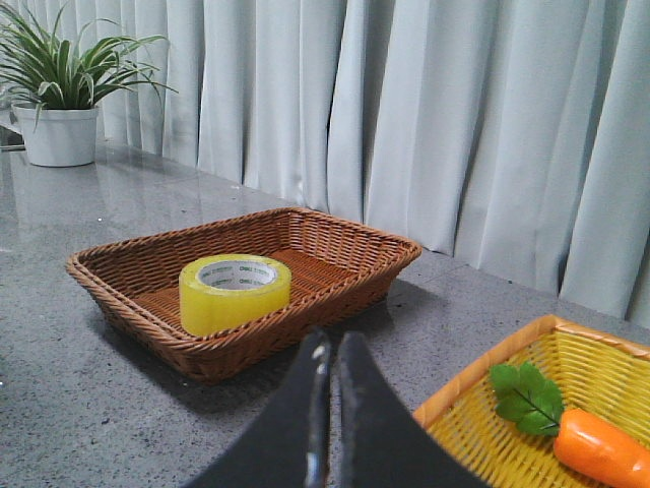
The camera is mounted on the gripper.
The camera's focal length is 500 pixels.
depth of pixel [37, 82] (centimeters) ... 110
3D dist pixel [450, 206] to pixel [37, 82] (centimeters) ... 94
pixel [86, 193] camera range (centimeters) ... 96
